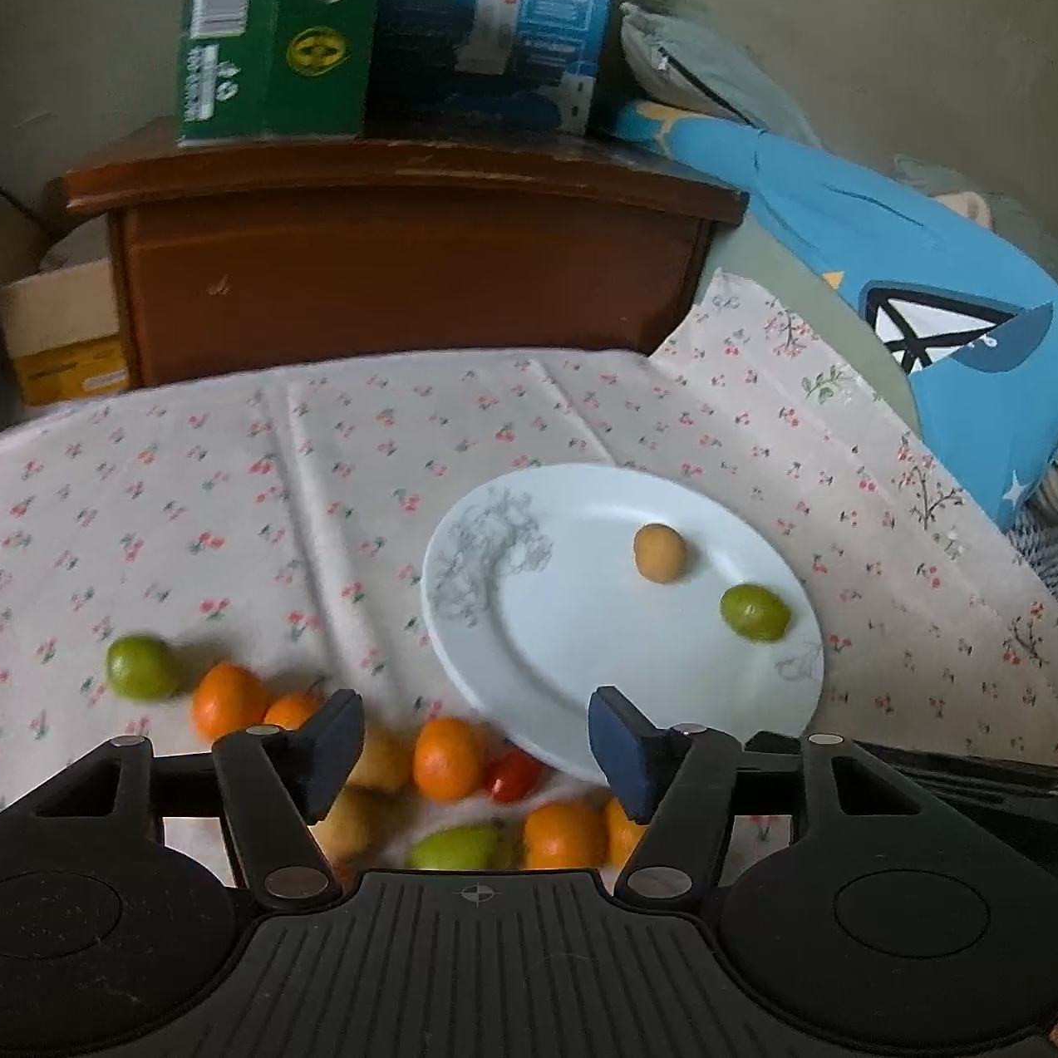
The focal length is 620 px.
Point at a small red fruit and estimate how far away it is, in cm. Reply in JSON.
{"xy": [514, 774], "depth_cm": 21.4}
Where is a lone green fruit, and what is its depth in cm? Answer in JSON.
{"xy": [140, 666], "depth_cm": 21.2}
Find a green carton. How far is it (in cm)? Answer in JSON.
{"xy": [272, 61], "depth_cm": 25.2}
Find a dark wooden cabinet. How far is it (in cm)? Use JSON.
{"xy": [396, 261], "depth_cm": 38.1}
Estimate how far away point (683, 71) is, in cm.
40.1
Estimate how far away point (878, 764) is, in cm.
8.0
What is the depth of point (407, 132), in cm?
35.0
